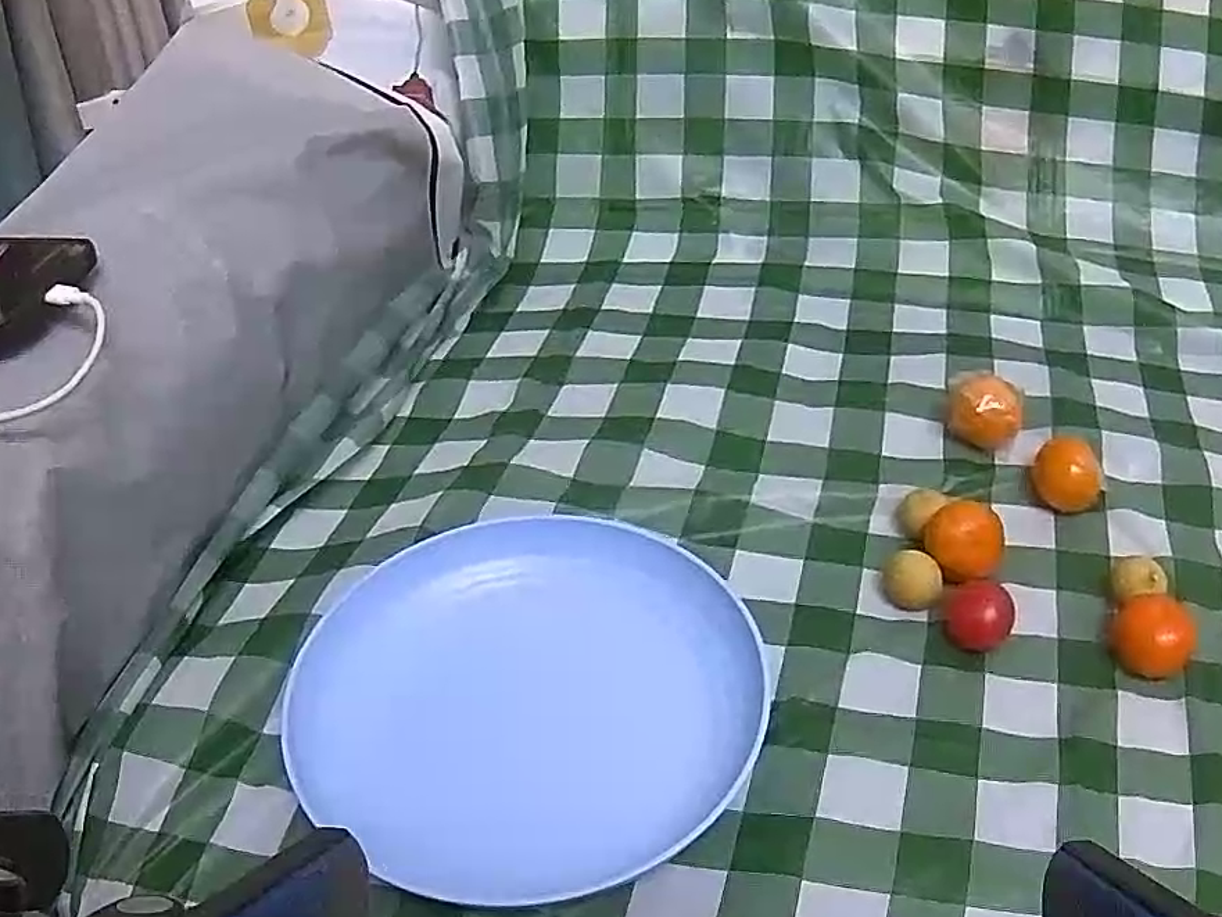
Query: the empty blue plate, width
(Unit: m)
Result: Approx. 0.198 metres.
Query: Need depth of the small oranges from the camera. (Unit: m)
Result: Approx. 0.463 metres.
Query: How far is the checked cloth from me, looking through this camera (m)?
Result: Approx. 0.618 metres.
